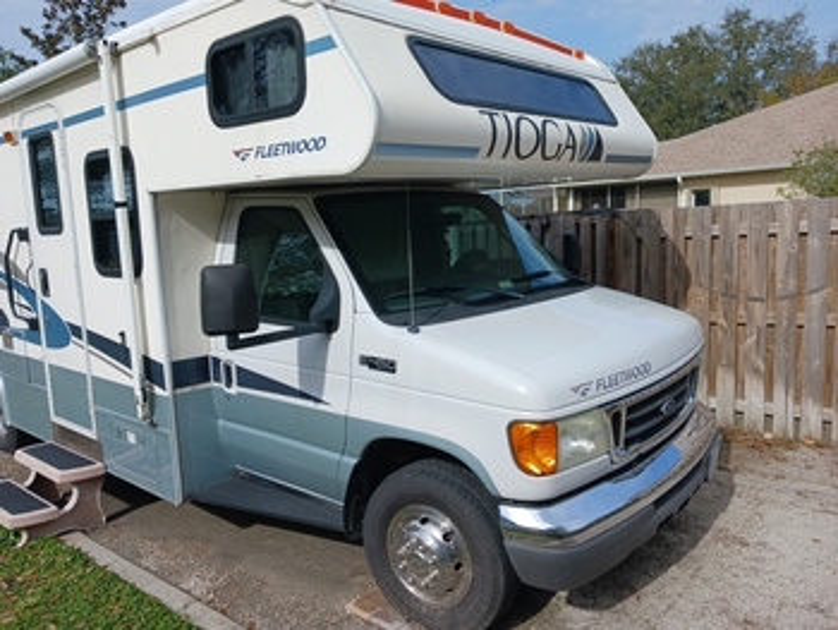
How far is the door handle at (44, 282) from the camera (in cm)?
449.1
